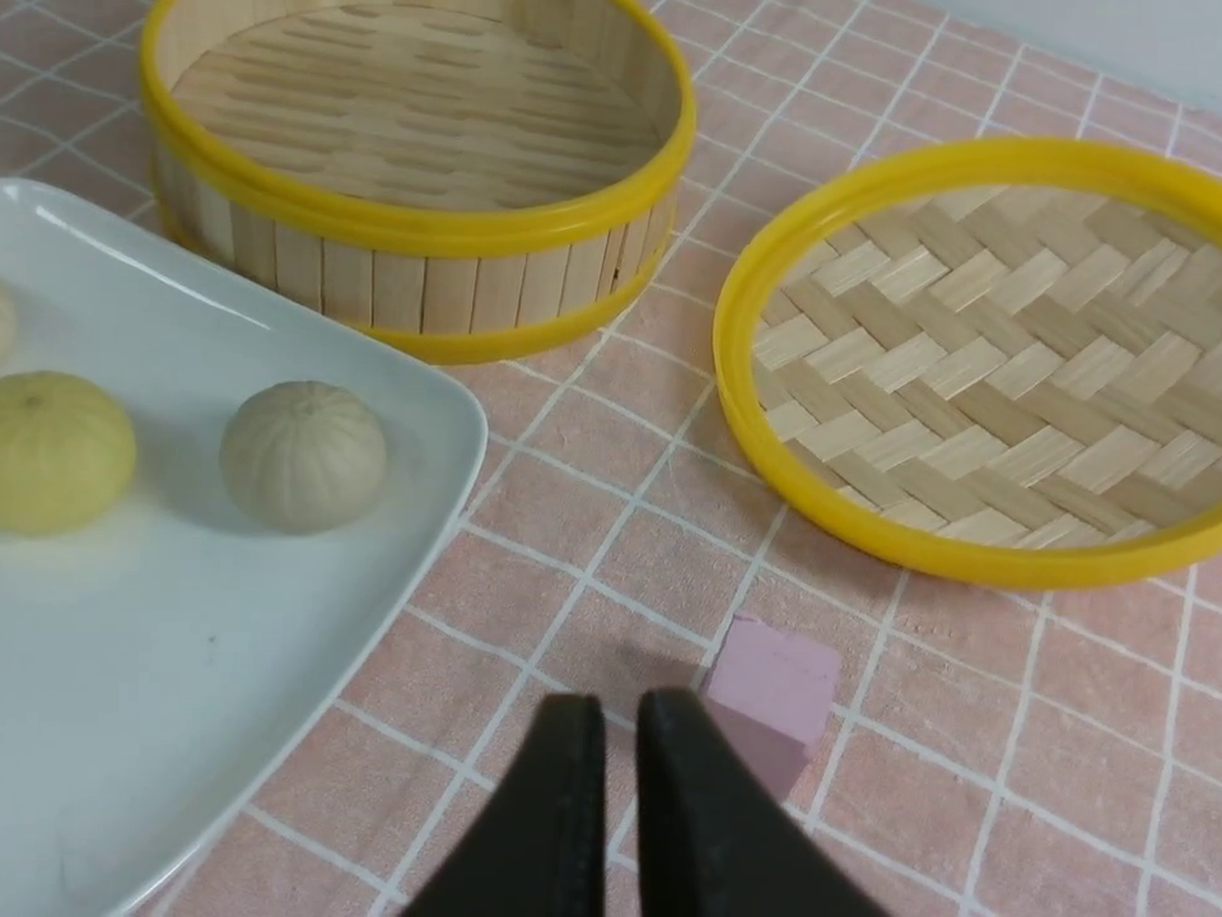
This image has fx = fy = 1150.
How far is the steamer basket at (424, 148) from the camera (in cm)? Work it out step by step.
Actual size ≈ 20.3 cm
Edge pixels: (154, 181), (676, 181)
Apparent size = 676 - 154 = 522 px
Depth = focal length · actual size / apparent size = 1150 · 20.3 / 522 = 44.7 cm
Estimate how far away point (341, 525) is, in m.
0.382
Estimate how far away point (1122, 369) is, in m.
0.441
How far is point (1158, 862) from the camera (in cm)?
35.0
